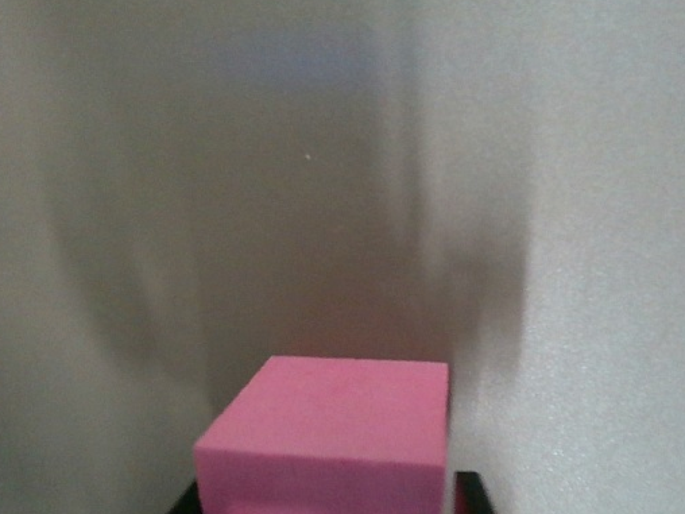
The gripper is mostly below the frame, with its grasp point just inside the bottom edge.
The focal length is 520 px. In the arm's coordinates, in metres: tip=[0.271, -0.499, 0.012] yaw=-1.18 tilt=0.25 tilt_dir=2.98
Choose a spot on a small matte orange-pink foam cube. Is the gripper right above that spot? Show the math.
Small matte orange-pink foam cube: pixel (320, 468)
Where the gripper would land: (340, 509)
Offset right in the image ≈ 0.004 m
Offset up in the image ≈ 0.039 m
Image right, in the arm's axes = (cos(yaw), sin(yaw)) = (cos(-1.18), sin(-1.18)) = (0.381, -0.925)
Image up, in the arm's axes = (-sin(yaw), cos(yaw)) = (0.925, 0.381)
Move = offset right × image right + offset up × image up = 0.004 × (0.381, -0.925) + 0.039 × (0.925, 0.381) = (0.038, 0.011) m
New position = tip + move = (0.271, -0.499) + (0.038, 0.011) = (0.309, -0.488) m
Length of the move = √(0.038² + 0.011²) = 0.040 m
Lined up (within 0.02 m)? 0.040 ≥ 0.02, so no
